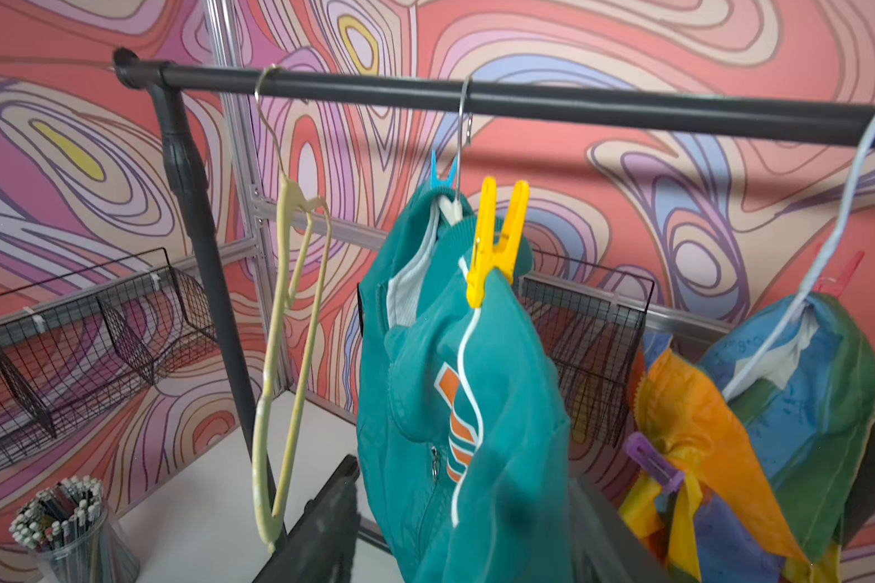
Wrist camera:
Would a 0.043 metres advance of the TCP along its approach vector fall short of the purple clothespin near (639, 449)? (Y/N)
Y.
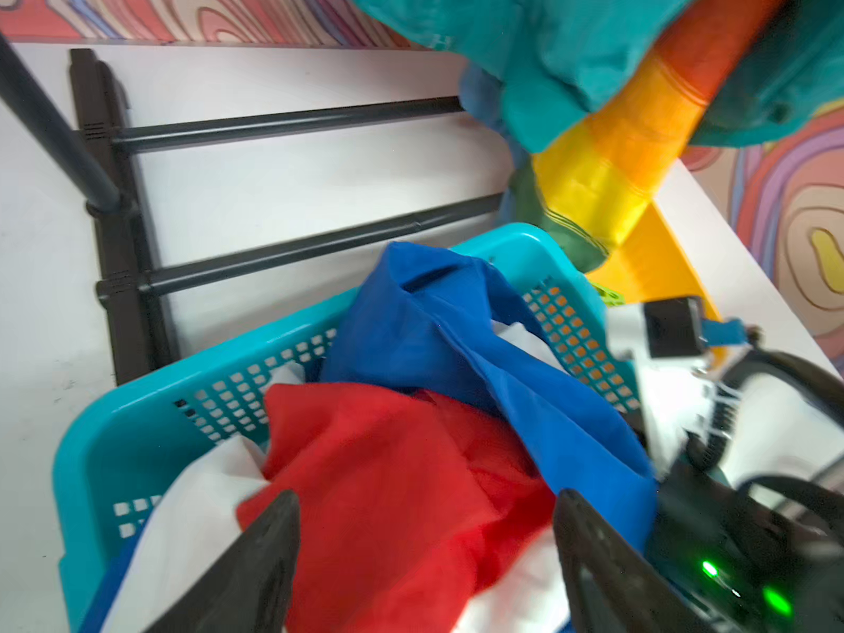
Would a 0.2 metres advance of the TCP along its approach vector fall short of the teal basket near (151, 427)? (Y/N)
N.
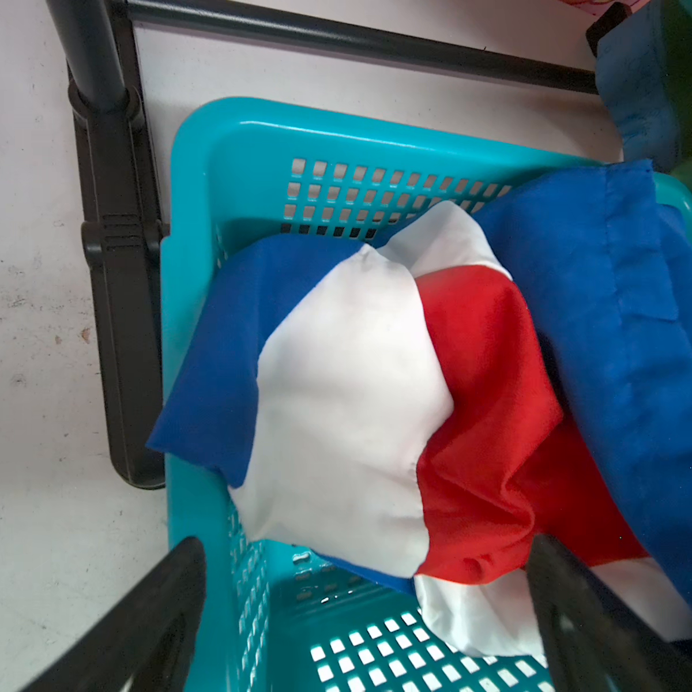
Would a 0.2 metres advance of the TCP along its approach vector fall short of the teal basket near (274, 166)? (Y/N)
N.
